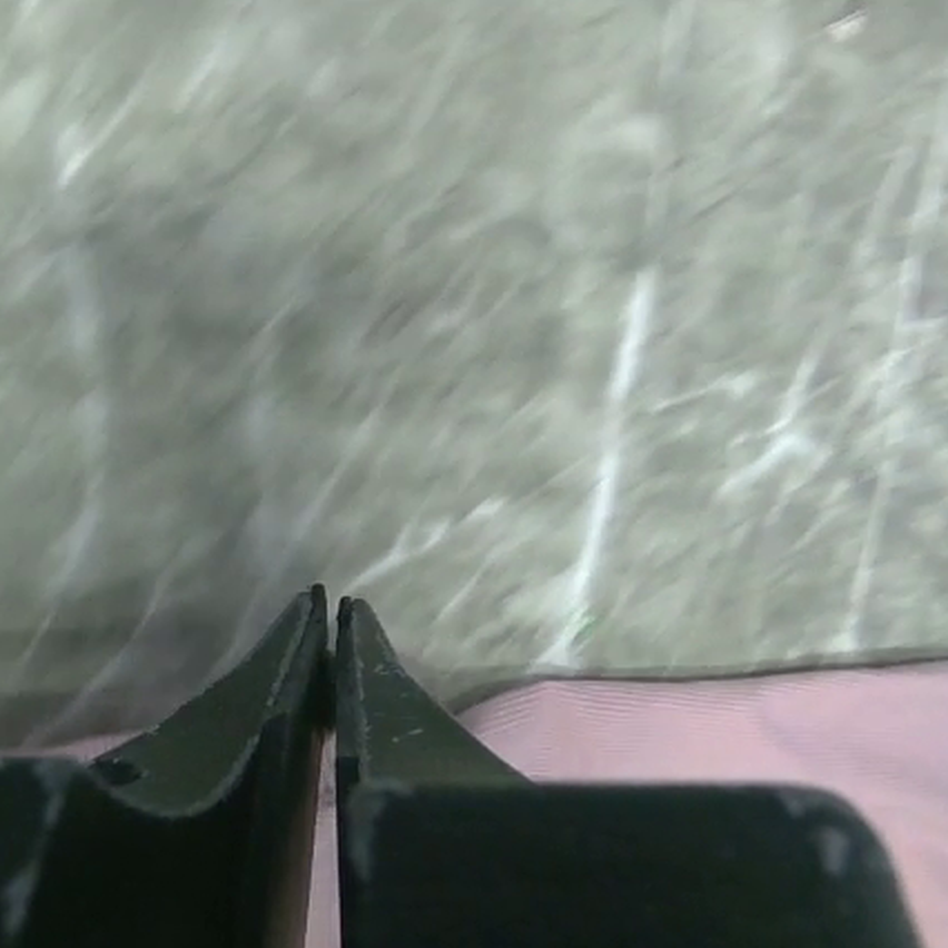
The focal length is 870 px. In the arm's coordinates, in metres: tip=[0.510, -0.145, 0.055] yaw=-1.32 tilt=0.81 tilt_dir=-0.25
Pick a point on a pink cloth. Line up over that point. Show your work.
Pink cloth: pixel (935, 748)
Going straight down, the gripper lands at: (258, 563)
Offset right in the picture ~ 0.252 m
Offset up in the picture ~ -0.096 m
Picture right, in the arm's axes = (cos(yaw), sin(yaw)) = (cos(-1.32), sin(-1.32)) = (0.248, -0.969)
Picture up, in the arm's axes = (-sin(yaw), cos(yaw)) = (0.969, 0.248)
Move = offset right * picture right + offset up * picture up = 0.252 * (0.248, -0.969) + (-0.096) * (0.969, 0.248) = (-0.031, -0.268) m
Target = tip + move = (0.510, -0.145) + (-0.031, -0.268) = (0.479, -0.413) m
Length of the move = sqrt((-0.031)**2 + (-0.268)**2) = 0.270 m
Already lined up (within 0.02 m)? 0.270 >= 0.02, so no
